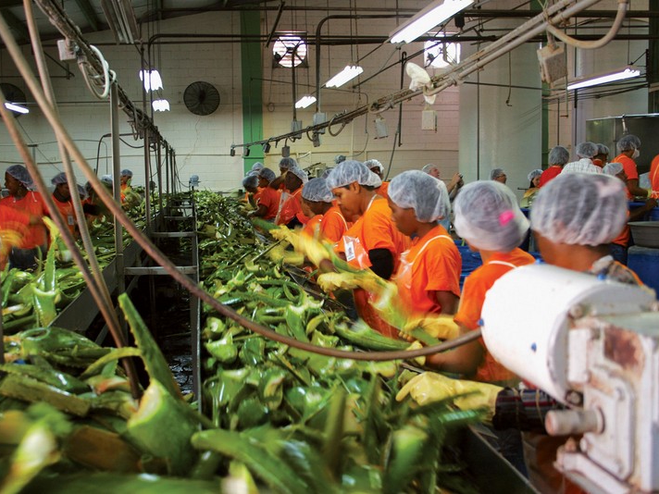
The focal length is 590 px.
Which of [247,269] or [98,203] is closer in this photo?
[247,269]

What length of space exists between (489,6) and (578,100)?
3380 mm

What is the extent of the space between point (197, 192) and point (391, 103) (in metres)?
9.56

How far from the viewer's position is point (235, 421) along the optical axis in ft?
4.61

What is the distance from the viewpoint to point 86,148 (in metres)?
15.4

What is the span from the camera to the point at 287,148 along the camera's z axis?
11.3 metres

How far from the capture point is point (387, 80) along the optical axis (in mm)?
17125

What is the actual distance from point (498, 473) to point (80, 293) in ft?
6.24

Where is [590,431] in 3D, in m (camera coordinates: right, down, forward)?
(0.38, 0.27, 0.88)

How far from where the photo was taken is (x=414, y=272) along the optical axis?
105 inches

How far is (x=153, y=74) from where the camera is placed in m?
8.21

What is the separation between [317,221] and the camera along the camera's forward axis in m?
4.94

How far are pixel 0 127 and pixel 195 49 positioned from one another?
215 inches

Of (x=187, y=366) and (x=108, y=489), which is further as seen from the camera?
(x=187, y=366)

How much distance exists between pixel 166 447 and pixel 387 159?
1672 centimetres

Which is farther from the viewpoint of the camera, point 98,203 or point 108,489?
point 98,203

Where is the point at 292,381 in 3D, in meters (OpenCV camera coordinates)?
(-0.11, 0.38, 1.66)

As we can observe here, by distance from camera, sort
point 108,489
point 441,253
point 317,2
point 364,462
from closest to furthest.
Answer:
point 108,489, point 364,462, point 441,253, point 317,2

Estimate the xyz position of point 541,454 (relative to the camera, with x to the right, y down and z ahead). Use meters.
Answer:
(0.51, 0.50, 1.43)

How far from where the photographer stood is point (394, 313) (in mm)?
2278

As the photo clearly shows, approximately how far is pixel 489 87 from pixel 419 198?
8.83 m

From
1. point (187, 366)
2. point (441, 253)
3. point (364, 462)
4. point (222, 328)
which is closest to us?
point (364, 462)

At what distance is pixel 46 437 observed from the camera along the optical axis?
3.00 feet
